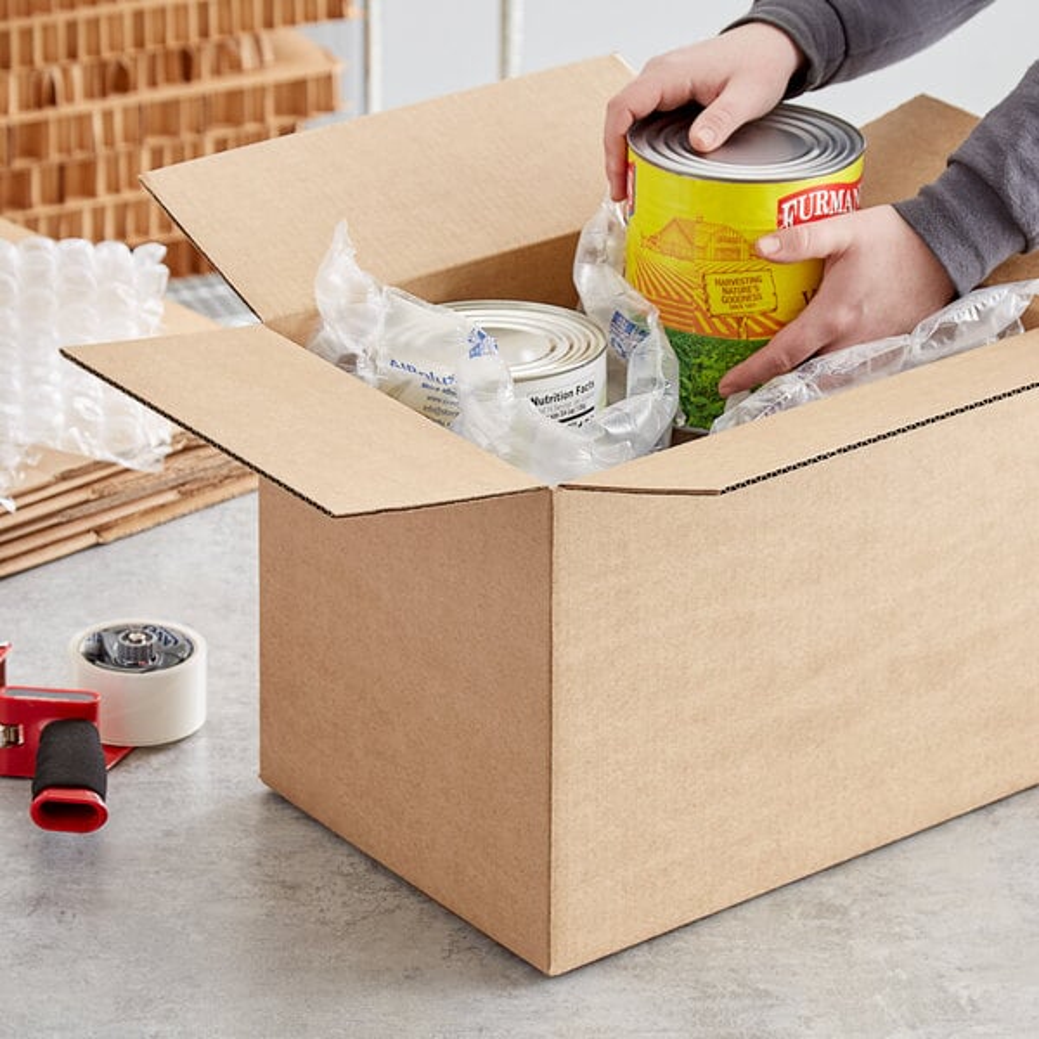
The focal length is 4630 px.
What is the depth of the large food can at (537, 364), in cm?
313.0
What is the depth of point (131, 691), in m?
3.27
